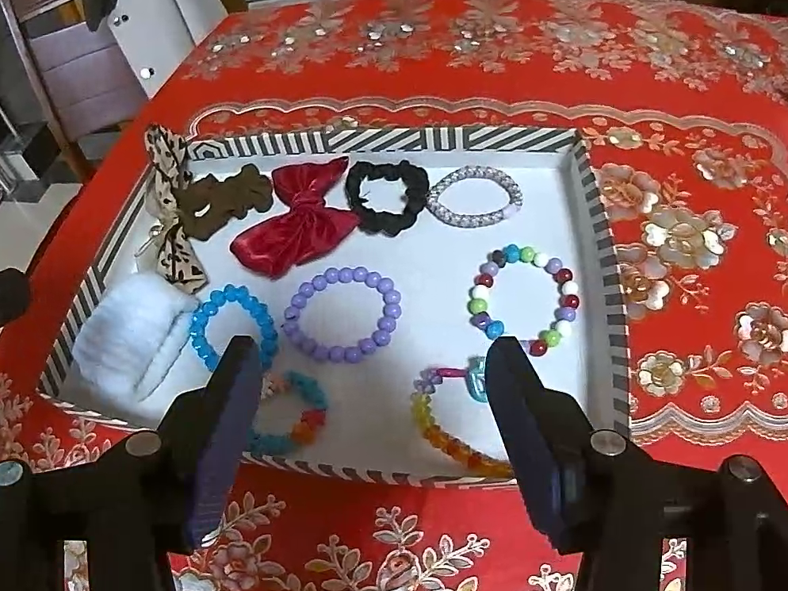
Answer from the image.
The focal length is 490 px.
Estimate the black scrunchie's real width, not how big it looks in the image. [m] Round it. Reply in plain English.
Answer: Around 0.05 meters across.
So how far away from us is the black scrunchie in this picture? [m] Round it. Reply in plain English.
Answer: 0.34 meters, roughly.
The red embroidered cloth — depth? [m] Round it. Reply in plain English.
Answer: Depth: 0.24 meters.
